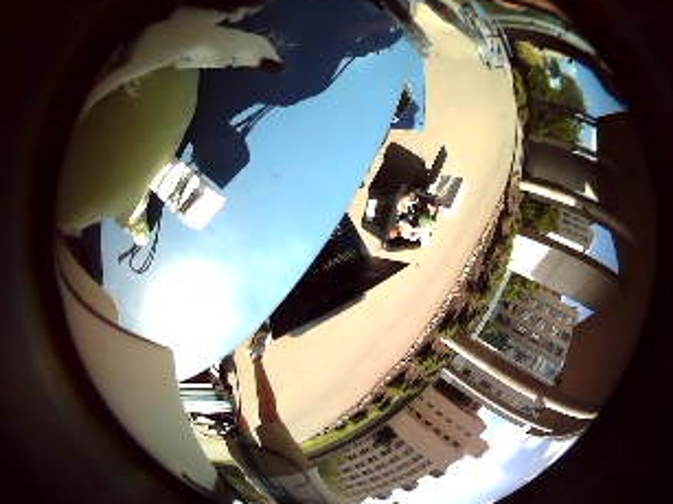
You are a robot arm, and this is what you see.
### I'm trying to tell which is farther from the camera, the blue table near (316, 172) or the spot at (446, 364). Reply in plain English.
That's the spot at (446, 364).

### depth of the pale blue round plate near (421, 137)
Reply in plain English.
There isn't a pale blue round plate in this view.

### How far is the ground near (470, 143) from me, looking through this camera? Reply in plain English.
Close to 1.62 metres.

